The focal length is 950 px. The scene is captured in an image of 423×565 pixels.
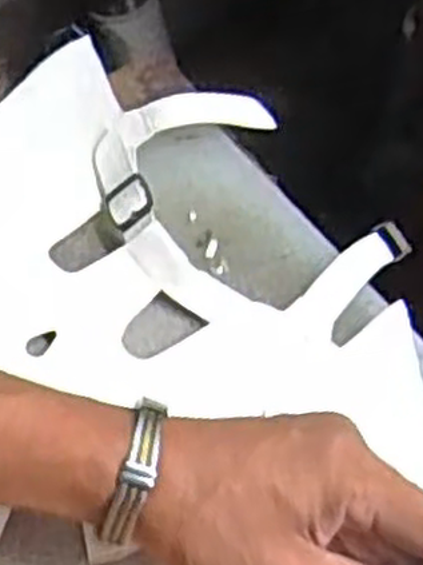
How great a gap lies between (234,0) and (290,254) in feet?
2.194

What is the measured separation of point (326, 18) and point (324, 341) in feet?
2.363

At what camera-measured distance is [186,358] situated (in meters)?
0.457

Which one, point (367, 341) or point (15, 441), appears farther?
point (367, 341)

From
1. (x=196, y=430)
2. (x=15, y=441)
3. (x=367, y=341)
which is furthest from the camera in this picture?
(x=367, y=341)

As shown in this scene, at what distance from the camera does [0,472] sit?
33.5cm

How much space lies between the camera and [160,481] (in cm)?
34.0

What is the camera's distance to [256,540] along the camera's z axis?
1.107ft

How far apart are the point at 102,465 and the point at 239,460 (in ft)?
0.166

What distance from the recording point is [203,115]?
0.519 meters

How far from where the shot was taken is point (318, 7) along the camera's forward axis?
109.6 centimetres

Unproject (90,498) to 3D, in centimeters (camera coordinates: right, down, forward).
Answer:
(-4.4, 7.9, 34.2)

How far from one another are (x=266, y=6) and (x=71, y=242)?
2.272 ft

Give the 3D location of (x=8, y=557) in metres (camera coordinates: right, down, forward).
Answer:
(-0.090, 0.122, 0.406)

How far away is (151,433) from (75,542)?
9.6 centimetres

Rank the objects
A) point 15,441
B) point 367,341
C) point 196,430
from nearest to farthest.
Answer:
point 15,441 < point 196,430 < point 367,341

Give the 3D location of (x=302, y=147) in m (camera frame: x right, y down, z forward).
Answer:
(0.114, -0.170, 1.256)

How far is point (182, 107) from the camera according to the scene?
20.22 inches

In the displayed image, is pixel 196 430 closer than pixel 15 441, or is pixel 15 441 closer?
pixel 15 441

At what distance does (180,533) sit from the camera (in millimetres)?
342

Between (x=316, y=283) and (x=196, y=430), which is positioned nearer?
(x=196, y=430)

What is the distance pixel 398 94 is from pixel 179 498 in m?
0.927

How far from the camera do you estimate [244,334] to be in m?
0.465
